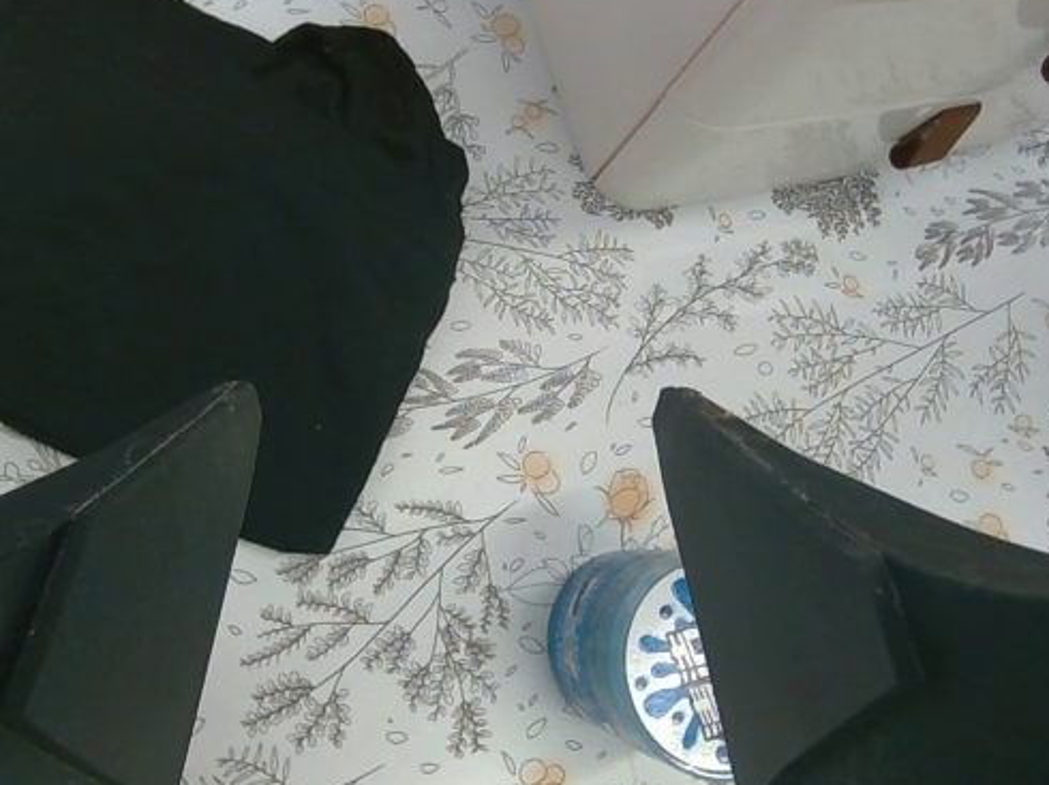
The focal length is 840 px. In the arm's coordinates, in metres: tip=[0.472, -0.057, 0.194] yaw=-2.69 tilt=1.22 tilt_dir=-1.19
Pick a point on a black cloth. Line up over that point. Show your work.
Black cloth: pixel (120, 204)
Going straight down, the gripper lands at: (365, 501)
Offset right in the image ≈ -0.095 m
Offset up in the image ≈ 0.099 m
Image right, in the arm's axes = (cos(yaw), sin(yaw)) = (cos(-2.69), sin(-2.69)) = (-0.900, -0.436)
Image up, in the arm's axes = (-sin(yaw), cos(yaw)) = (0.436, -0.900)
Move = offset right * image right + offset up * image up = -0.095 * (-0.900, -0.436) + 0.099 * (0.436, -0.900) = (0.129, -0.048) m
New position = tip + move = (0.472, -0.057) + (0.129, -0.048) = (0.601, -0.105) m
Length of the move = sqrt(0.129^2 + (-0.048)^2) = 0.138 m
Lined up to begin with (within 0.02 m)? 0.138 >= 0.02, so no
